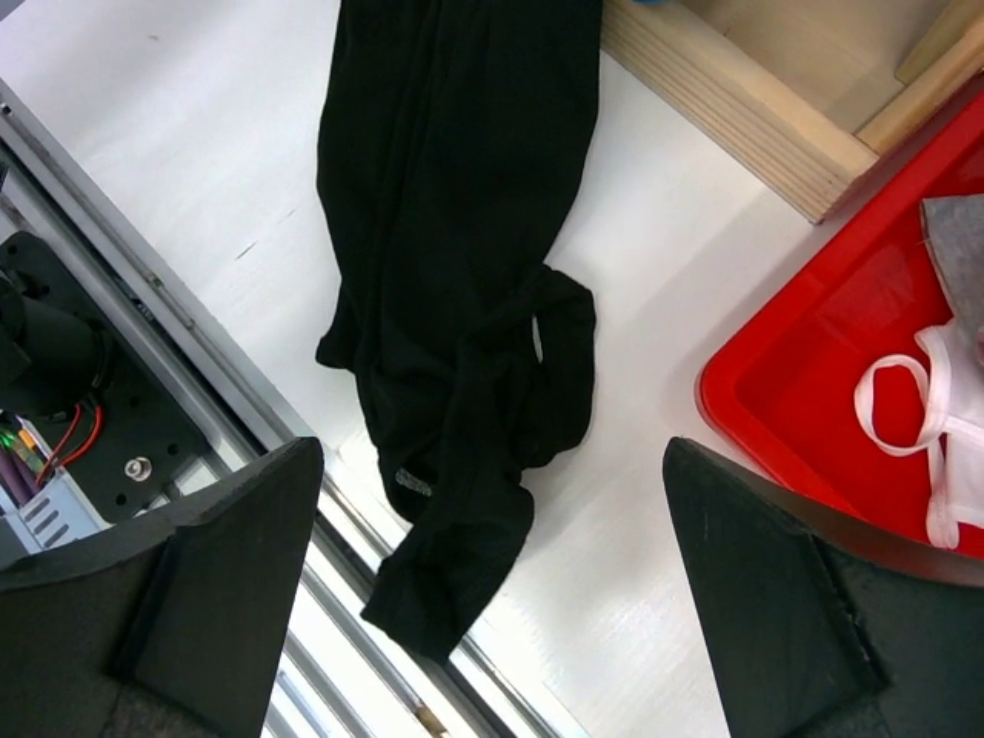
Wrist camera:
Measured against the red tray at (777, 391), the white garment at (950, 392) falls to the right in the image.
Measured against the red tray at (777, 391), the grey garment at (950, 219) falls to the right in the image.
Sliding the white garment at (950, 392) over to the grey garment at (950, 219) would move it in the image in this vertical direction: up.
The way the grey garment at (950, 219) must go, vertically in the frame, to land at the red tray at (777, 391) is down.
